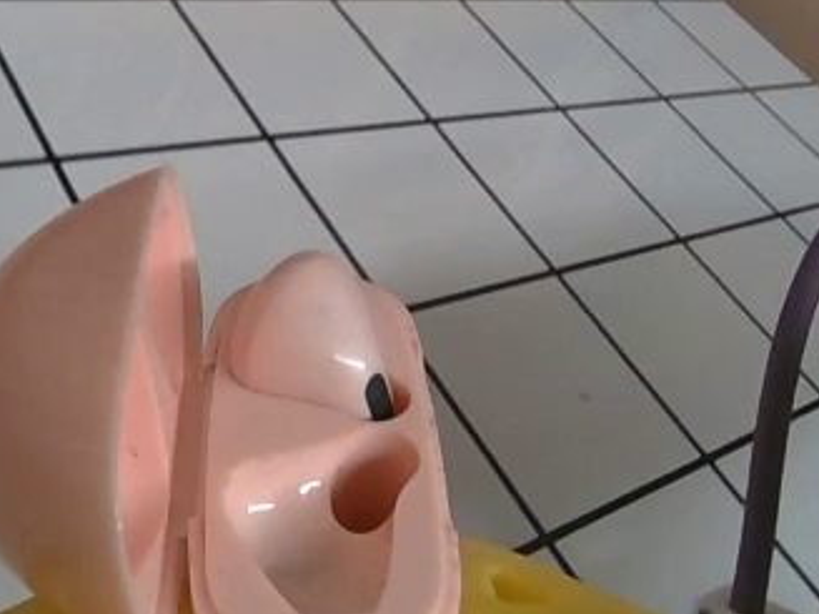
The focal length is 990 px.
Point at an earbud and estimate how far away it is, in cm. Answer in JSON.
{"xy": [301, 344], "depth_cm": 8.5}
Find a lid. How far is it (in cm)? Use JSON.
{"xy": [73, 389], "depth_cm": 6.7}
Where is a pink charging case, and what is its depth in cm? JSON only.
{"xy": [128, 477], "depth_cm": 6.5}
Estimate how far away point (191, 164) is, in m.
0.402
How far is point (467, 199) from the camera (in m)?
0.456
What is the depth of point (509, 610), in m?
0.074
